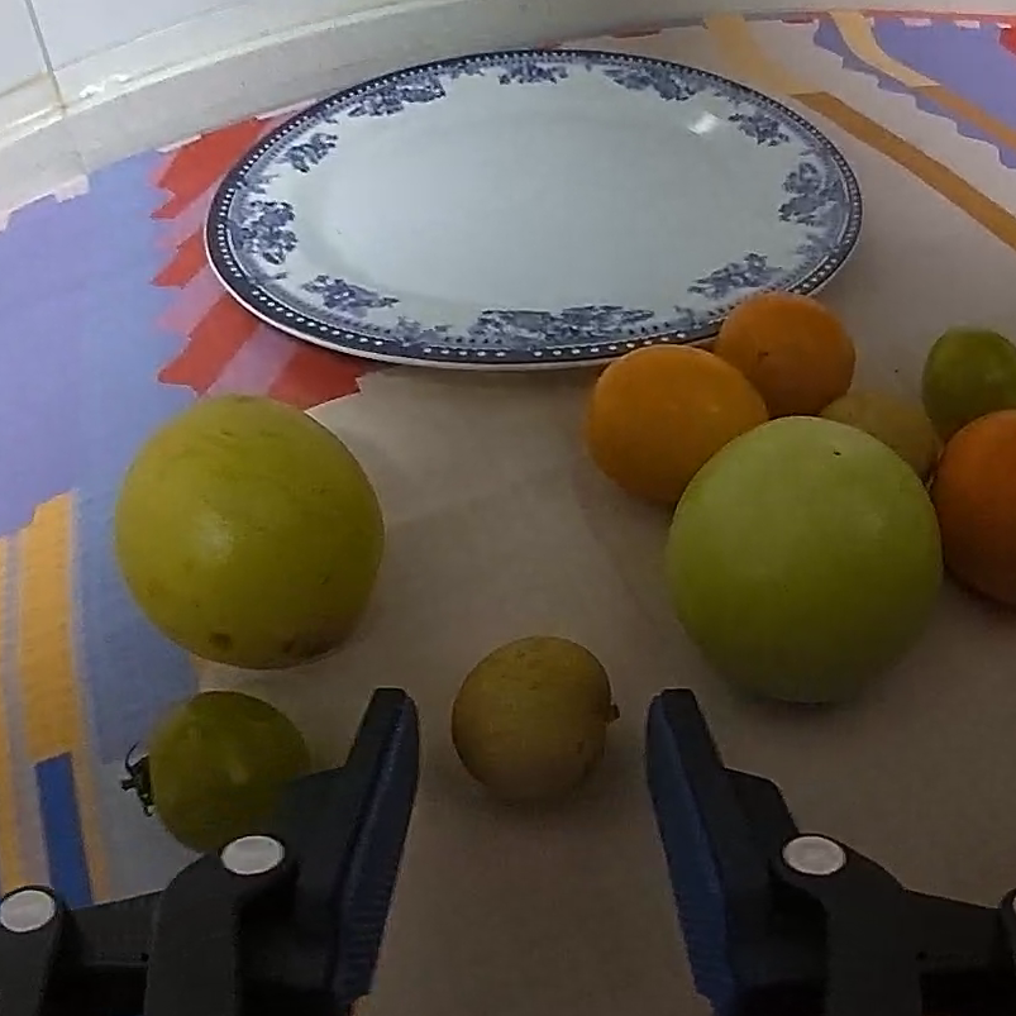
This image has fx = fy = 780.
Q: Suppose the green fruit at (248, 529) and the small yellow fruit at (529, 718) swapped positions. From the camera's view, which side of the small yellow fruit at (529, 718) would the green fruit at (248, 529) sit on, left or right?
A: right
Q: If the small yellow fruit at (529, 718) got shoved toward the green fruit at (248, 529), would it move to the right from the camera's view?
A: no
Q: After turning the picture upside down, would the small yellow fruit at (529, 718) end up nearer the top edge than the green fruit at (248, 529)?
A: yes
